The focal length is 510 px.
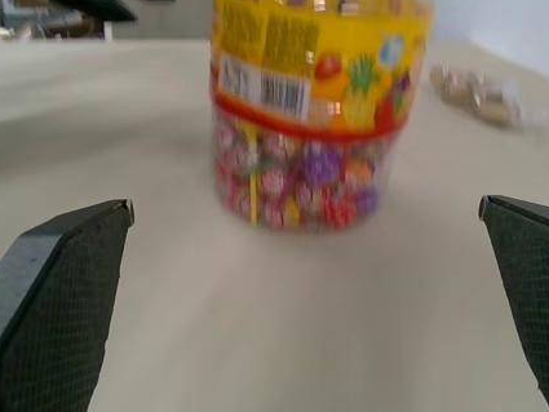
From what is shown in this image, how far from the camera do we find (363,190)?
1.196 feet

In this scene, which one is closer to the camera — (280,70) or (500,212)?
(500,212)

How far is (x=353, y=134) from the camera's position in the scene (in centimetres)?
32.7

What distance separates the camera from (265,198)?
1.160ft

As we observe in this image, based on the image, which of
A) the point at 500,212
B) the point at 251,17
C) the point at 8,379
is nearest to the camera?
the point at 8,379

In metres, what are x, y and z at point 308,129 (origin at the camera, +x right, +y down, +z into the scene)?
(0.021, -0.048, 0.317)

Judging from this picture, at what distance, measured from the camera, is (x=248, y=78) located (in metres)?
0.30

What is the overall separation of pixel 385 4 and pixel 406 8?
15 millimetres

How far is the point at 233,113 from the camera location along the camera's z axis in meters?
0.32

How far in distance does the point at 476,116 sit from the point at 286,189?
0.37 meters

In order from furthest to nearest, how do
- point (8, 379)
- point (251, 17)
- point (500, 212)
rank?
point (251, 17) > point (500, 212) > point (8, 379)

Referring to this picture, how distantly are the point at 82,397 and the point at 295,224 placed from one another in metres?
0.29

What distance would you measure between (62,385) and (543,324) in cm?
7.2

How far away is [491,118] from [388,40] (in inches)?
13.77

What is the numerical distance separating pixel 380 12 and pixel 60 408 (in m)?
0.27

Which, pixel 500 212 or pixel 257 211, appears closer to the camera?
pixel 500 212

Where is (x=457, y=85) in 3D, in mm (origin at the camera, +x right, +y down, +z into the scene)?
(228, -150, 617)

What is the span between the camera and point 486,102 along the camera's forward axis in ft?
1.95

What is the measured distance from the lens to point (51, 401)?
6.8 centimetres

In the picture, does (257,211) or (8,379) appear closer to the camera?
(8,379)

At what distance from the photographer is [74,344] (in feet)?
0.25

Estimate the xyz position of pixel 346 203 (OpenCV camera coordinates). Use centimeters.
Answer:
(5.2, -0.2, 36.4)

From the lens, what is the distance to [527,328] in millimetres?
85
